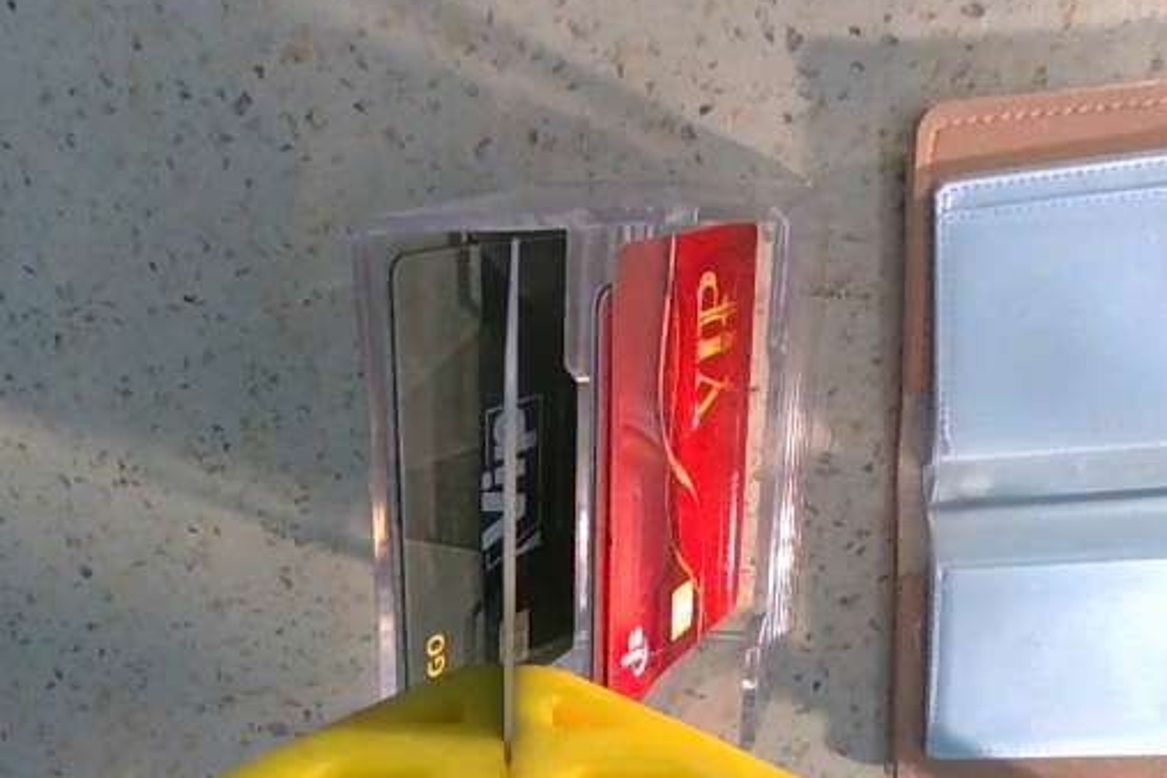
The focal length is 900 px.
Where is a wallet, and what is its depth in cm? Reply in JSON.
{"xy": [1066, 316], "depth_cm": 17.6}
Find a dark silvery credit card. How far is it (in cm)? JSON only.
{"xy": [447, 288], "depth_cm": 13.9}
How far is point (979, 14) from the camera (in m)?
0.17
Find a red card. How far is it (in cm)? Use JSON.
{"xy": [684, 300], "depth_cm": 15.9}
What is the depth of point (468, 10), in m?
0.18
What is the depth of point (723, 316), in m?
0.17
